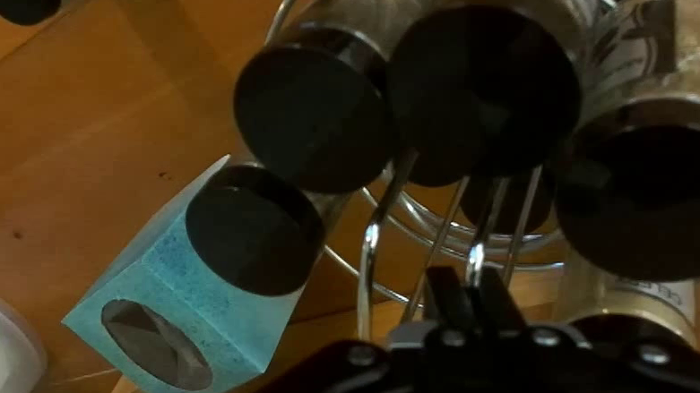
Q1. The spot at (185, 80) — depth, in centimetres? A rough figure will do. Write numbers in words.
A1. Forty-seven centimetres

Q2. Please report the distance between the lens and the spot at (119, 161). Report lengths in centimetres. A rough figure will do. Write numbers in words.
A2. Fifty-three centimetres

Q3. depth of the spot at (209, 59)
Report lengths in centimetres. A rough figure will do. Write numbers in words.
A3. Forty-five centimetres

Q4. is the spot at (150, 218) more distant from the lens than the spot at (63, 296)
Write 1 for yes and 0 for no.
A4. 0

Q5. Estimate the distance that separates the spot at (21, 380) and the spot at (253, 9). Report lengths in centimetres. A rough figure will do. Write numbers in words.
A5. Fifty-two centimetres

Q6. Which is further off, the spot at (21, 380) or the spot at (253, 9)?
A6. The spot at (21, 380)

